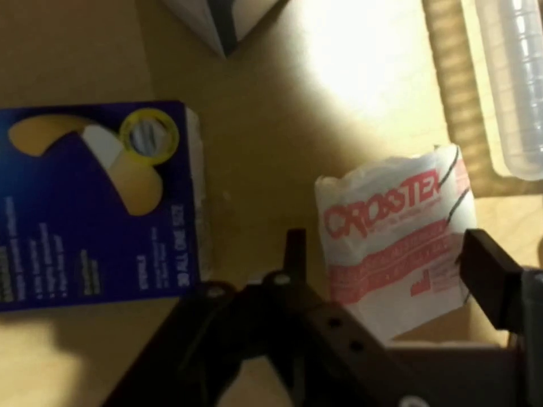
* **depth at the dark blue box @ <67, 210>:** 0.150 metres
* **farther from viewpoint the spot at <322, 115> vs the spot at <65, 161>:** the spot at <322, 115>
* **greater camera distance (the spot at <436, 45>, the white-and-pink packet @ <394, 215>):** the spot at <436, 45>
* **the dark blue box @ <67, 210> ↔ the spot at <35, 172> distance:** 0.016 metres
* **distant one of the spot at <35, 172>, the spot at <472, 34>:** the spot at <472, 34>
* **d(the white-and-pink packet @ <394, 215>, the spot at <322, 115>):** 0.057 metres
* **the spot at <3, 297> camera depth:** 0.153 metres
